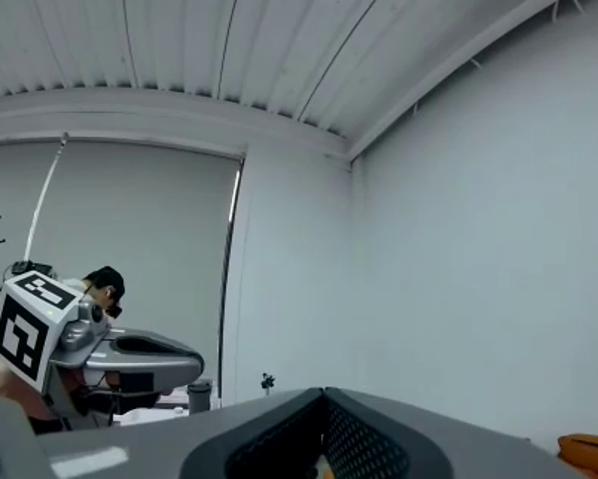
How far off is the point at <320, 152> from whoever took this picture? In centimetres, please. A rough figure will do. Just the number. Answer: 231
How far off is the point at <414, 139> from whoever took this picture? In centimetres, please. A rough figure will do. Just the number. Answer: 164
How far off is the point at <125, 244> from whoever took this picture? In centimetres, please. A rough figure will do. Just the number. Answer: 170
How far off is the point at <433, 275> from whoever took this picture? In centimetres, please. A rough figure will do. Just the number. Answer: 123
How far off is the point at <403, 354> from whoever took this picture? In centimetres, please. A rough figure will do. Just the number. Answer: 128
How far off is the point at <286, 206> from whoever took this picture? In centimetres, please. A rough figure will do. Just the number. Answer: 203
